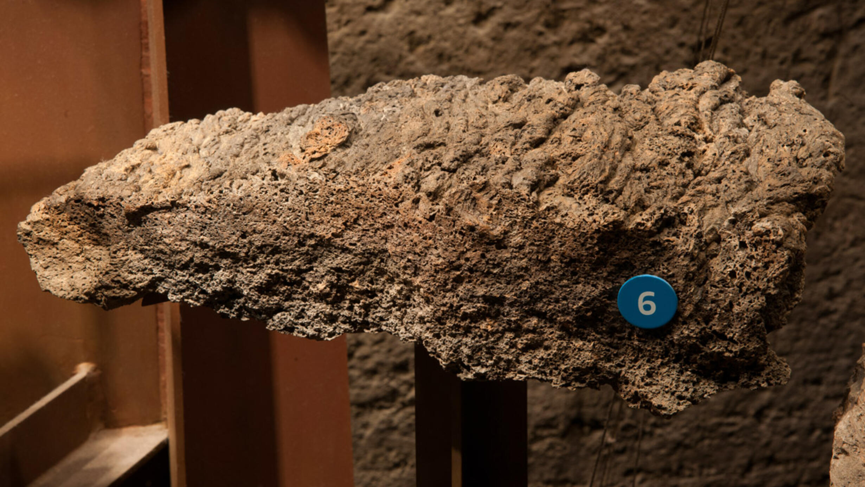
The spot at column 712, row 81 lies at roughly 30.5 in from the camera.
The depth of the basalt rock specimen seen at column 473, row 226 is 28.4 in.
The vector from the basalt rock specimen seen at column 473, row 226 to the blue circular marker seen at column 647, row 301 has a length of 5.0 in.
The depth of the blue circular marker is 27.8 in.
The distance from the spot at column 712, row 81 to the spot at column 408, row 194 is 9.5 in.
